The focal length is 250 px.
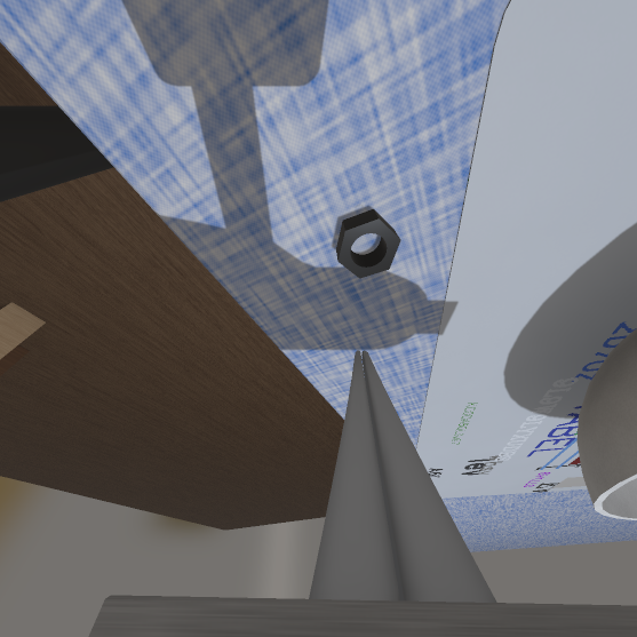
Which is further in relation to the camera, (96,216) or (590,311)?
(96,216)

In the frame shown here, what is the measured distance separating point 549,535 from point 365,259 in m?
0.832

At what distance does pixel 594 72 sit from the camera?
63 millimetres

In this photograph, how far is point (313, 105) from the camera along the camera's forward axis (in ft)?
0.221

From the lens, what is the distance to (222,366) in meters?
1.465

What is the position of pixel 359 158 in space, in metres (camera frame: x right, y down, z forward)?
(0.013, -0.049, 0.076)

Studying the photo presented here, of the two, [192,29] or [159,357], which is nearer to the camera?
[192,29]

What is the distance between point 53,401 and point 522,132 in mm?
2562

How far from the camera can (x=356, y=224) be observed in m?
0.080

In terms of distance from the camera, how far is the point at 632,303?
0.372ft

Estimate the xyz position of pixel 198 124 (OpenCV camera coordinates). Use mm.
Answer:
(-34, -55, 70)

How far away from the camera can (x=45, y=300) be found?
3.723ft

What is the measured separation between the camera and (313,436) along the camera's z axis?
209.2 cm

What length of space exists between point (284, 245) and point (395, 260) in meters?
0.044

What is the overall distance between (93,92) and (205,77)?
3.0 cm

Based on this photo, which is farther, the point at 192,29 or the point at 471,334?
the point at 471,334

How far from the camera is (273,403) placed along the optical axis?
1738mm
